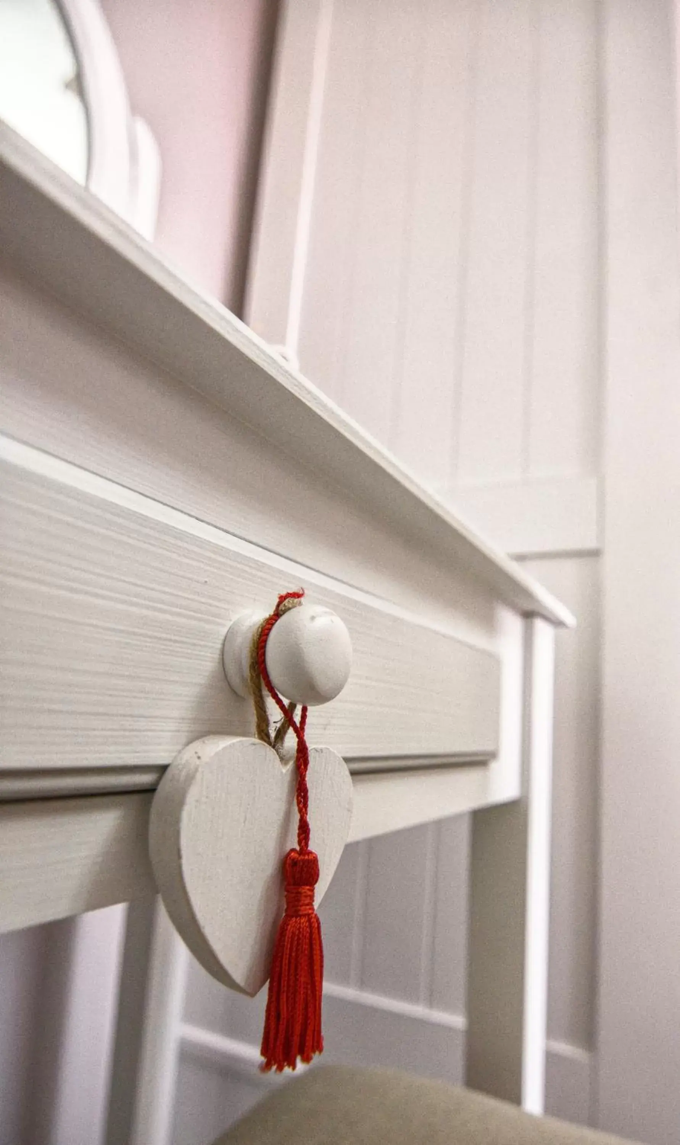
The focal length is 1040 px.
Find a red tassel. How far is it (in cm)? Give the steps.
Location: (299, 911)
Endpoints: (289, 592), (295, 1063)
Span in pixels = √((295 − 289)² + (1063 − 592)²) = 471 px
True span ≈ 14.7 cm
Distance from the camera = focal length × true span ÷ span in pixels = 1040 × 14.7 ÷ 471 = 32.5 cm
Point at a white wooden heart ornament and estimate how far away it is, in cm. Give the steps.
Location: (240, 847)
Endpoints: (206, 969), (266, 744)
Span in pixels = √((266 − 206)² + (969 − 744)²) = 233 px
True span ≈ 7.0 cm
Distance from the camera = focal length × true span ÷ span in pixels = 1040 × 7.0 ÷ 233 = 31.2 cm
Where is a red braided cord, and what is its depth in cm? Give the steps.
Location: (292, 723)
Endpoints: (281, 594), (308, 849)
Span in pixels = √((308 − 281)² + (849 − 594)²) = 256 px
True span ≈ 8.2 cm
Distance from the camera = focal length × true span ÷ span in pixels = 1040 × 8.2 ÷ 256 = 33.3 cm
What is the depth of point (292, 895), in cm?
32.8
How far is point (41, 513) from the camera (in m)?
0.29
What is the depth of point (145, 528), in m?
0.32
